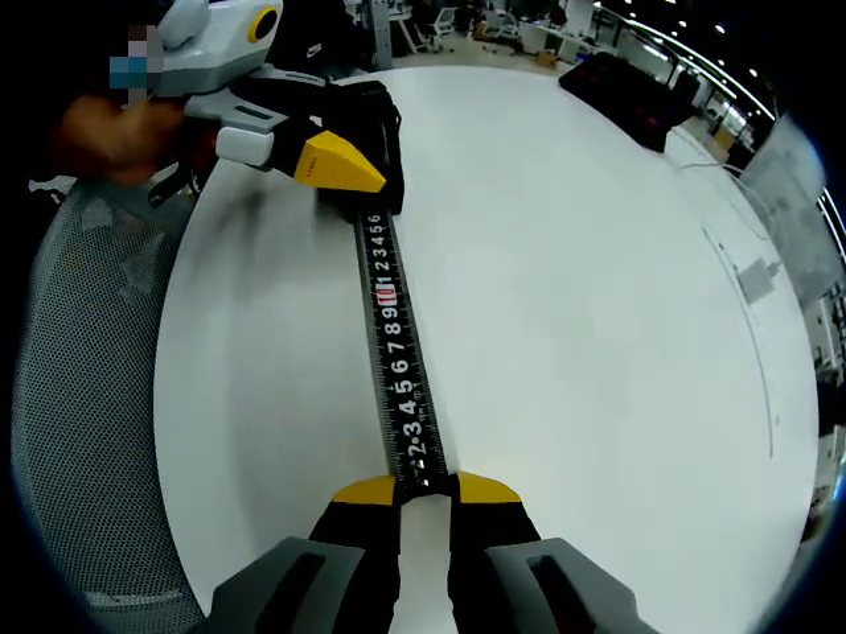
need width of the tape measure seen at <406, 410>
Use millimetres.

about 23 mm

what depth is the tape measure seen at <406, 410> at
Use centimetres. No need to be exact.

about 12 cm

